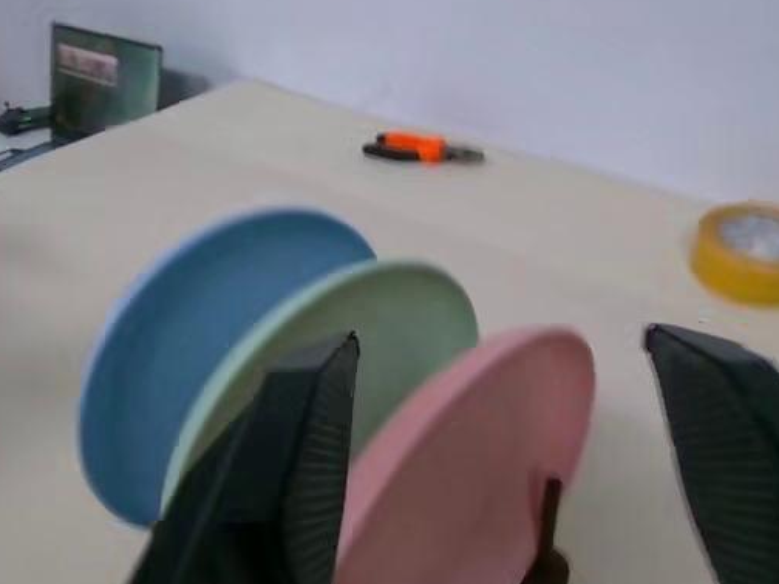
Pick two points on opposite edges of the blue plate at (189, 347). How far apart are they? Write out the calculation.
Real size ~ 15.5 cm
Endpoints: (85, 473), (305, 210)
Size in the image = sqrt((305 - 85)**2 + (473 - 210)**2) = 343 px
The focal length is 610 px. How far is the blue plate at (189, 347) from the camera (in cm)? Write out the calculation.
Distance from the camera = focal length * real size / size in the image = 610 * 15.5 / 343 = 27.6 cm
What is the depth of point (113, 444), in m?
0.27
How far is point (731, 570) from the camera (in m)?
0.08
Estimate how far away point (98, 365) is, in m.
0.25
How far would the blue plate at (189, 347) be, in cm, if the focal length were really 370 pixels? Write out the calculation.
Distance from the camera = focal length * real size / size in the image = 370 * 15.5 / 343 = 16.7 cm
